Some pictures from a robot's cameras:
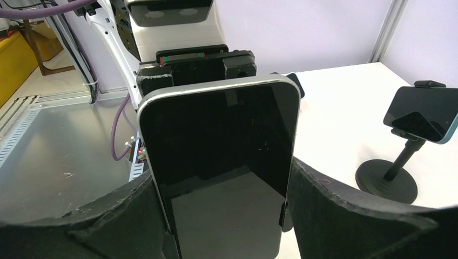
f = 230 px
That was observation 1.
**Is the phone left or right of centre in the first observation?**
right

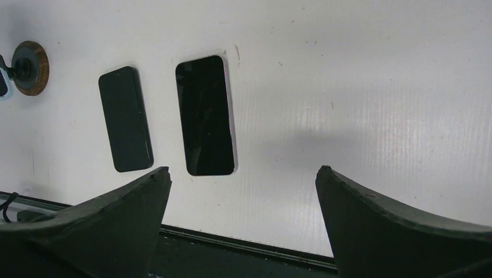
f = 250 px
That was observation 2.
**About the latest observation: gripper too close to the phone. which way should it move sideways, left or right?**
right

